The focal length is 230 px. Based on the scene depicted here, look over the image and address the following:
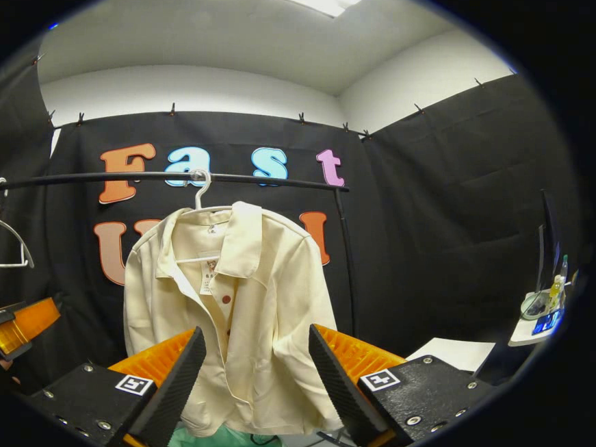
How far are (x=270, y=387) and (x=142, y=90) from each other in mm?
2351

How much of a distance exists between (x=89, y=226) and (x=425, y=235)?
5.909 feet

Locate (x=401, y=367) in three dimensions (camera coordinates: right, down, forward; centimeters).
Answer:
(5.6, 7.7, 7.6)

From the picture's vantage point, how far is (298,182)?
0.567 meters

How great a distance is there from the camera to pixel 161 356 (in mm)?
86

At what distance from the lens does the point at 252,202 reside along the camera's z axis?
1.030 metres

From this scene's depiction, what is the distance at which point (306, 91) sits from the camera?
2198mm

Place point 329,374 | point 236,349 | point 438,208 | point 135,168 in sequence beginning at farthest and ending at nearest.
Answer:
1. point 438,208
2. point 135,168
3. point 236,349
4. point 329,374

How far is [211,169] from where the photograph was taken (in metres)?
0.981

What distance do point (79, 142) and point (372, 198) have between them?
6.013 feet

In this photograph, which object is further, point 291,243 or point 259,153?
point 259,153

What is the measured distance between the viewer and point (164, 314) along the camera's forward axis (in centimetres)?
32.5

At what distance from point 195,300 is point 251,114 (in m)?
1.287

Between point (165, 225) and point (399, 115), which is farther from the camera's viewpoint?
point (399, 115)

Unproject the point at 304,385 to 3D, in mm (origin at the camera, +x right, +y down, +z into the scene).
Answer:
(28, 280, 252)

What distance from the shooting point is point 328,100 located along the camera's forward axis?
2315mm

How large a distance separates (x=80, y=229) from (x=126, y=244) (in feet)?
0.885

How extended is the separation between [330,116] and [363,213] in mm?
1567

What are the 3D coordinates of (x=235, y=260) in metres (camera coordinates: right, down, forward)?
(-0.098, 0.067, 0.333)

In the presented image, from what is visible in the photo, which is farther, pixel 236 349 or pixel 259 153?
pixel 259 153

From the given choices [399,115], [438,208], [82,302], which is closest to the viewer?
[82,302]

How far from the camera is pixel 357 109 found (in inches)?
81.94

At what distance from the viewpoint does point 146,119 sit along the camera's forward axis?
0.884 metres
